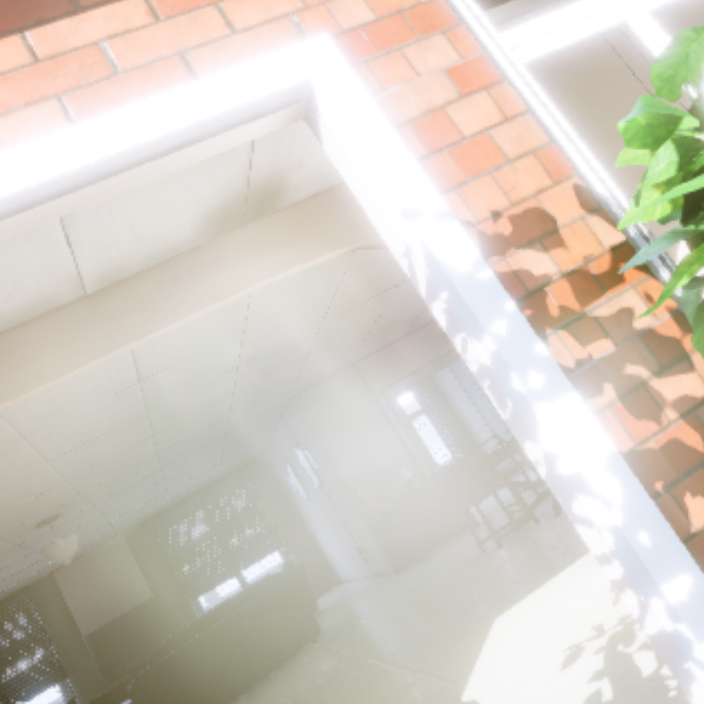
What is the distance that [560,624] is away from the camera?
143 inches

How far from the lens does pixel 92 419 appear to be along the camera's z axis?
19.9 feet

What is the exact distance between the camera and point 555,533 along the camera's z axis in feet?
19.6

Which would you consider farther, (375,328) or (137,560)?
(137,560)

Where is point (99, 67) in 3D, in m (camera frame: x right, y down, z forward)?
(-0.73, -0.81, 1.99)

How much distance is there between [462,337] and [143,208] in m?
2.08

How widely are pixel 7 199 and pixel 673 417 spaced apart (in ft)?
6.10

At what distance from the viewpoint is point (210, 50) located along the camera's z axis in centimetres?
209

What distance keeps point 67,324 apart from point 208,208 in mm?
1007

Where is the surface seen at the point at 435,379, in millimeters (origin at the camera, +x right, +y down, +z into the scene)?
(1709, 586, 15052)

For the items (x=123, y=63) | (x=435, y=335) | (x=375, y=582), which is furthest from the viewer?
(x=435, y=335)

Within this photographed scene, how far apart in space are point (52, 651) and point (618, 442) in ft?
41.1

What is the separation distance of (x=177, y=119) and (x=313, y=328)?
5530 millimetres

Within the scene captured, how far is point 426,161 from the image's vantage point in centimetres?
211

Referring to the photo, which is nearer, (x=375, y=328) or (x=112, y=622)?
(x=375, y=328)

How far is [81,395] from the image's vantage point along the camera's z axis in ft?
17.7

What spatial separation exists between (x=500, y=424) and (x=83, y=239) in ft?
36.4

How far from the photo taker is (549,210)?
7.02ft

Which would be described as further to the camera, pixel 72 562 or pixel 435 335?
pixel 72 562

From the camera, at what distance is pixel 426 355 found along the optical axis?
35.3 ft

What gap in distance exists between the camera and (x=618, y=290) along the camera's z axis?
2.09 meters

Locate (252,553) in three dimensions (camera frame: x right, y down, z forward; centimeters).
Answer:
(-186, 373, 1310)

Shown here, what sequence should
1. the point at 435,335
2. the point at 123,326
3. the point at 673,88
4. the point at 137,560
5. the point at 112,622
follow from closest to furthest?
the point at 673,88 → the point at 123,326 → the point at 435,335 → the point at 112,622 → the point at 137,560
